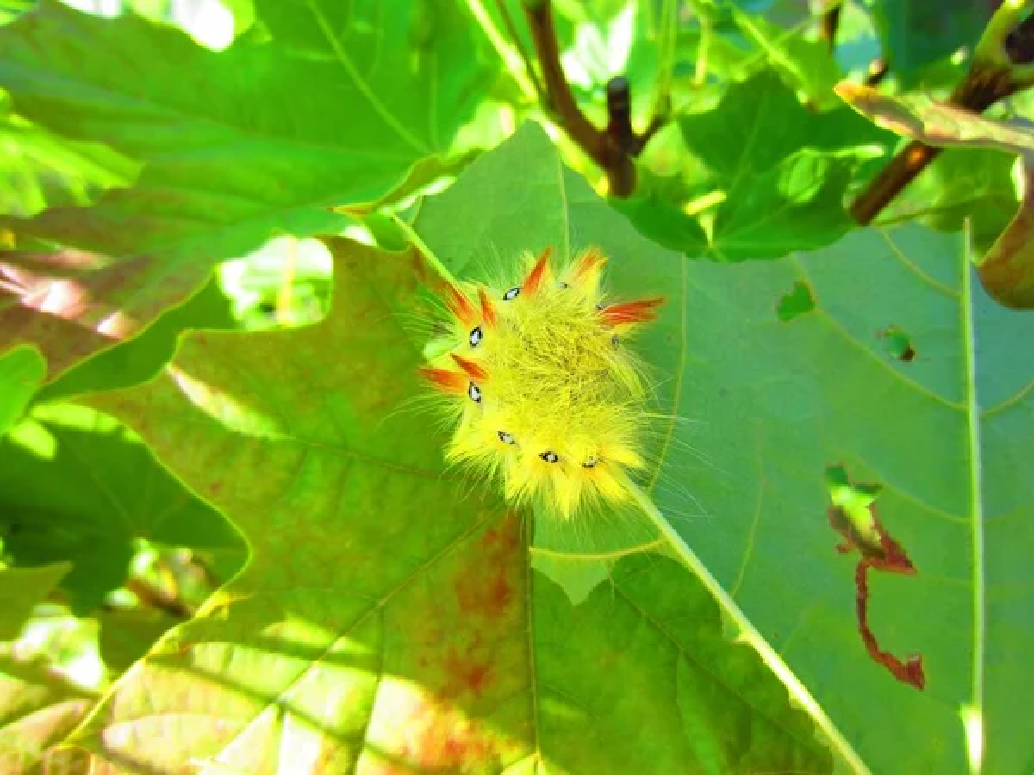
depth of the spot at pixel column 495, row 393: 166 millimetres.
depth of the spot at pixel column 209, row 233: 162 millimetres.
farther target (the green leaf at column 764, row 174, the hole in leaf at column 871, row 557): The green leaf.
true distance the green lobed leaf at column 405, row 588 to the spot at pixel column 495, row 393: 31 millimetres.
